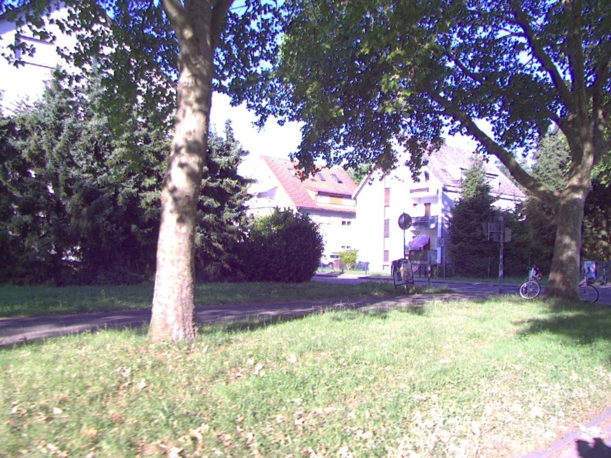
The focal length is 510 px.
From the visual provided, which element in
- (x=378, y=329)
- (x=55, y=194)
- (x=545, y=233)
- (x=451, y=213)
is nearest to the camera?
(x=378, y=329)

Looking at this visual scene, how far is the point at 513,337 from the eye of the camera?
8.60 meters

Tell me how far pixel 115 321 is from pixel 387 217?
41.6 meters

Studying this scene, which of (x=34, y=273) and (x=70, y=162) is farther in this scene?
(x=70, y=162)

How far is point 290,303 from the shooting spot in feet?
43.2

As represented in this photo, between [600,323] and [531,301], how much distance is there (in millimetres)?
4296

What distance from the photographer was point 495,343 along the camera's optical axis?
7900 millimetres

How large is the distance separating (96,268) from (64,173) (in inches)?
160

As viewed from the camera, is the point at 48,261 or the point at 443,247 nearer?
the point at 48,261

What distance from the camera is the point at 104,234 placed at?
20.1 metres

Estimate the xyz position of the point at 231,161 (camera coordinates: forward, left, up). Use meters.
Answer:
(26.51, 3.84, 3.33)

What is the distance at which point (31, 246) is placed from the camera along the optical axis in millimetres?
18861

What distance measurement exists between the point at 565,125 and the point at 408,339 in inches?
510

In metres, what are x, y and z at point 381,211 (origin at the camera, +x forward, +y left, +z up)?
(49.57, -6.96, 1.58)

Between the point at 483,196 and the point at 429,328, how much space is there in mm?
33269

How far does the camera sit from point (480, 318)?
10.9m

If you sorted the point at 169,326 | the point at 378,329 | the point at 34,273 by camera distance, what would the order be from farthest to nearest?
the point at 34,273 > the point at 378,329 > the point at 169,326

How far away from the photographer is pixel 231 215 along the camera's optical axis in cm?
2485

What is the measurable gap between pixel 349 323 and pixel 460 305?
5153mm

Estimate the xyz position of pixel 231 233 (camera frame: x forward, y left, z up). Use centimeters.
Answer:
(2464, 359, -21)

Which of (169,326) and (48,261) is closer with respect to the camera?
(169,326)

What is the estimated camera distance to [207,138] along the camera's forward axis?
268 inches

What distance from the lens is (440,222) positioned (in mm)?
44068
